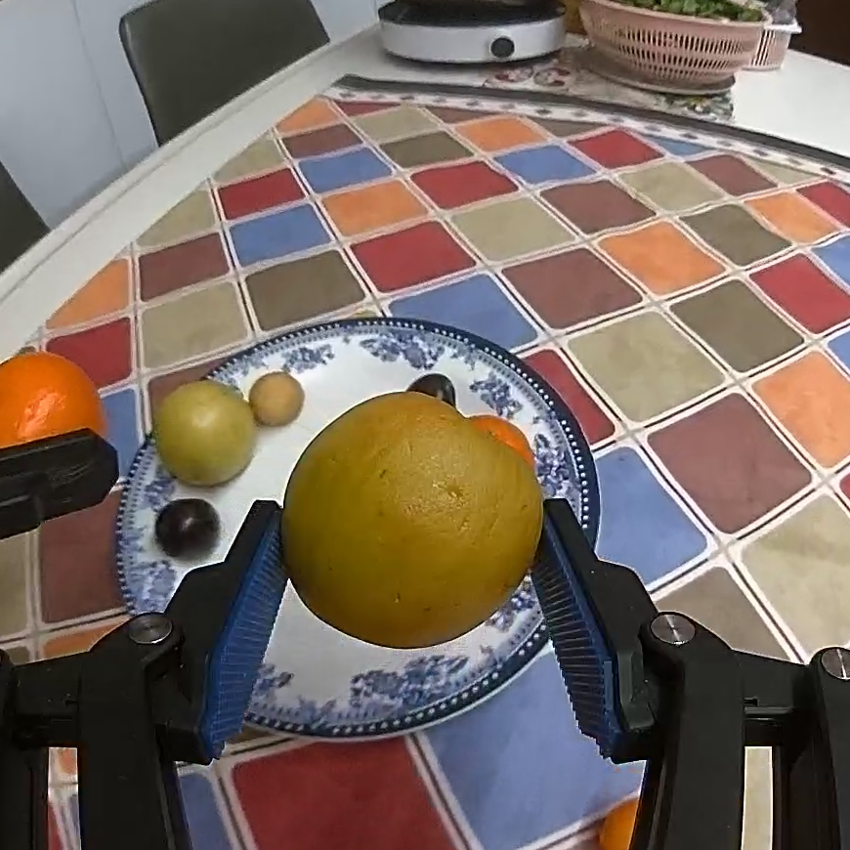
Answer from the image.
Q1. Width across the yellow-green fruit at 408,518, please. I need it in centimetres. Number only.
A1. 4.6

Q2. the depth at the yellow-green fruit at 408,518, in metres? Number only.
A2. 0.096

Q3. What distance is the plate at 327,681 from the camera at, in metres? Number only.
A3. 0.200

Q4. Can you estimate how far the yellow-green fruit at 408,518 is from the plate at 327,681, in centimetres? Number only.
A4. 14.4

